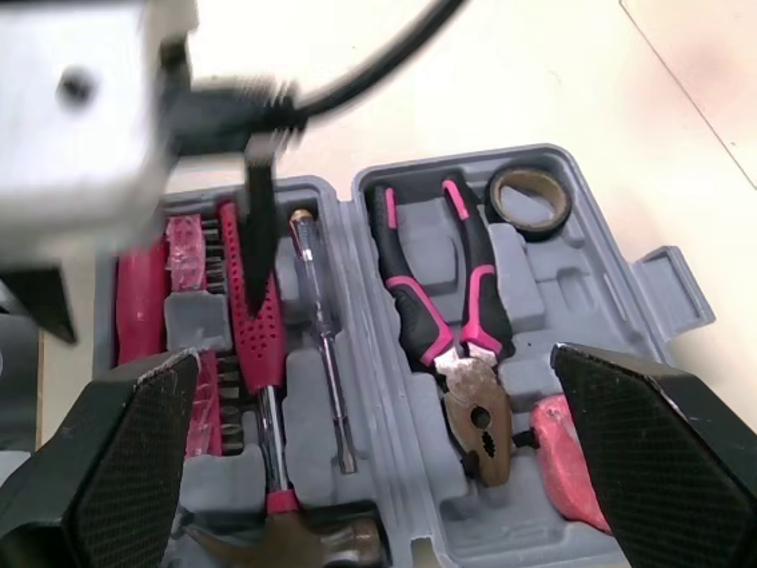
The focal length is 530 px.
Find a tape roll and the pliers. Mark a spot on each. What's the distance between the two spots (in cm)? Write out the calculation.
Tape roll: pixel (530, 181), depth ≈ 27.4 cm
Pliers: pixel (477, 404), depth ≈ 21.8 cm
Gap in the image plane ≈ 11.6 cm
Depth gap = 27.4 − 21.8 = 5.6 cm
Total distance = √(gap in the image plane² + depth gap²) = √(11.6² + 5.6²) = 12.9 cm
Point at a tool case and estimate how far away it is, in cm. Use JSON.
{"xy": [568, 288], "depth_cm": 24.8}
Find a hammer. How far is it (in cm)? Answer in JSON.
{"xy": [295, 560], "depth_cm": 19.5}
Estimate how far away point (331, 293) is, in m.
0.24
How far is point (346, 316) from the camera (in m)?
0.23
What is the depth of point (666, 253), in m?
0.23
